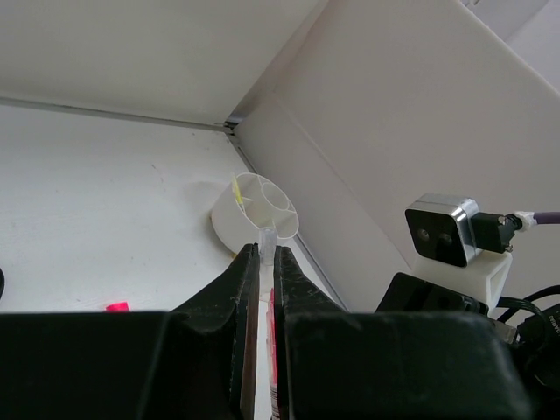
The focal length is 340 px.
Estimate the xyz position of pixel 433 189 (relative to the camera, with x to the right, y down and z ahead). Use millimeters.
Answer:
(302, -51, 683)

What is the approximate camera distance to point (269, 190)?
65.9 centimetres

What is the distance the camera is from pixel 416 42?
66.6 cm

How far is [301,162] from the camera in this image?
858mm

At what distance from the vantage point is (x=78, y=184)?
50.1 centimetres

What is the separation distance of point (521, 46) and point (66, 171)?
1.211m

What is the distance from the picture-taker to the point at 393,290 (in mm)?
220

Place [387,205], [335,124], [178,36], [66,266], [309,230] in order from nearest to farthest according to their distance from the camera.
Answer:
1. [66,266]
2. [178,36]
3. [387,205]
4. [335,124]
5. [309,230]

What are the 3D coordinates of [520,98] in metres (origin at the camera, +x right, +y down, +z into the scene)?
(0.408, -0.200, 0.581)

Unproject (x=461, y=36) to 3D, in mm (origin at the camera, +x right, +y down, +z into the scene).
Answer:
(328, -327, 621)

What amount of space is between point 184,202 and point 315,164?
351 millimetres

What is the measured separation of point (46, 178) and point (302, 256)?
1.653 feet

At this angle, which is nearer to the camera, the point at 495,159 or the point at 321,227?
the point at 495,159

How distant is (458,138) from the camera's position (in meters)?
0.646

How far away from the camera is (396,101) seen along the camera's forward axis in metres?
0.706

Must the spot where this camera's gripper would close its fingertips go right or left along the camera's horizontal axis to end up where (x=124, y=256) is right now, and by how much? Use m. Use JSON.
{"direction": "left", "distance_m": 0.217}

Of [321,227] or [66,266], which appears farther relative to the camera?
[321,227]

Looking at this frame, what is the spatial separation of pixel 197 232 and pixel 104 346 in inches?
23.01

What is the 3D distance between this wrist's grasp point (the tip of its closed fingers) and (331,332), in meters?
0.118

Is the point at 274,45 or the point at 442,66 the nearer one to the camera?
the point at 442,66

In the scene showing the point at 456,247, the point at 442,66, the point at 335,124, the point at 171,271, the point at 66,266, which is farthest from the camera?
the point at 335,124

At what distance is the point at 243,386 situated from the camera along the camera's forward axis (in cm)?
7.5

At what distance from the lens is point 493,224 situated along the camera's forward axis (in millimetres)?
203

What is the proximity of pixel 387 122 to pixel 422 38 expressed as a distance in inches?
6.62

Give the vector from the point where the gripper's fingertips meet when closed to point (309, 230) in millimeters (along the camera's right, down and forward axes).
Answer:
(72, 23, 702)

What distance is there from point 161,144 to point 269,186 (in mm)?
233

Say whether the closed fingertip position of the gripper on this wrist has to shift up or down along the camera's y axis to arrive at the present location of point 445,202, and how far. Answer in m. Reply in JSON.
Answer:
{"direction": "up", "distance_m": 0.024}
